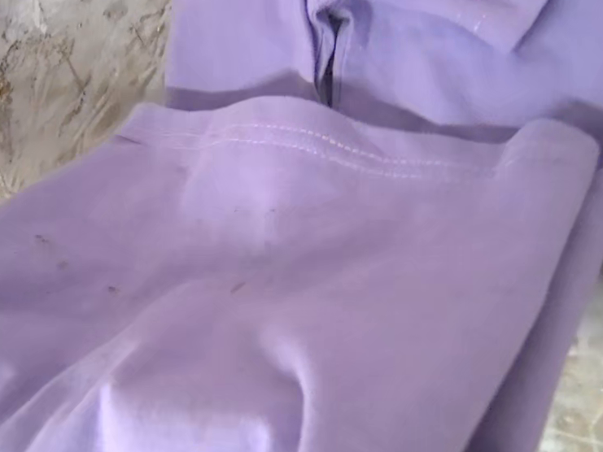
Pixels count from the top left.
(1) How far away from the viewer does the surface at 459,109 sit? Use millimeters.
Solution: From the viewpoint of this photo, the surface at 459,109 is 190 mm away.
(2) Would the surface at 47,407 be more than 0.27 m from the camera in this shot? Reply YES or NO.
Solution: NO
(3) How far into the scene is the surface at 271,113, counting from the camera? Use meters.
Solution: The range from the camera to the surface at 271,113 is 0.213 m.
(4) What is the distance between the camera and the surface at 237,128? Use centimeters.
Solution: The depth of the surface at 237,128 is 21.9 cm.
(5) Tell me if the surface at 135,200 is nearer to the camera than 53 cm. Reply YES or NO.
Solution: YES
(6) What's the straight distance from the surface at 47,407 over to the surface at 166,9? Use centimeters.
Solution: Measured point to point, the surface at 47,407 and the surface at 166,9 are 20.5 cm apart.
